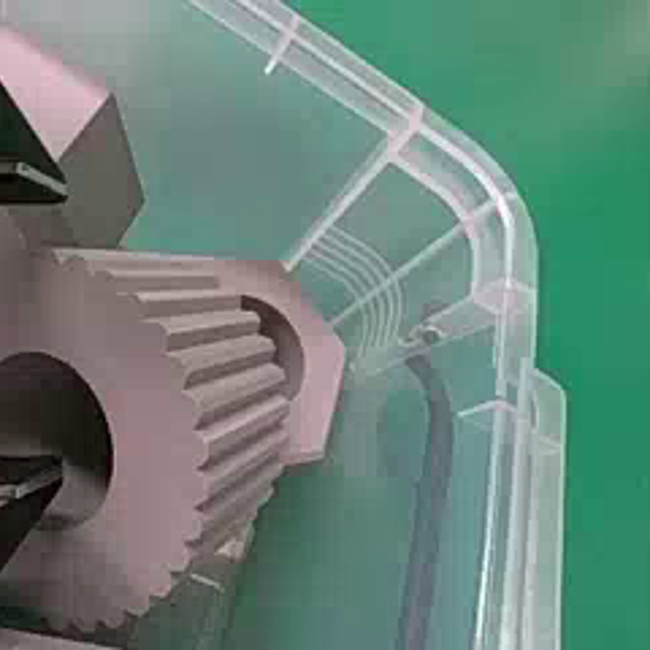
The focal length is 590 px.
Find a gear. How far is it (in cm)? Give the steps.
Position in the image: (106, 369)
Opposite edges: (23, 252), (186, 567)
Size in the image = sqrt((186 - 23)^2 + (567 - 252)^2) = 355 px
Physical size: about 9.0 cm
Distance = focal length * physical size / size in the image = 590 * 9.0 / 355 = 15.0 cm
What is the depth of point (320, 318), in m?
0.25
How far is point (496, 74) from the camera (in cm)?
53.0
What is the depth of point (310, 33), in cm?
17.9
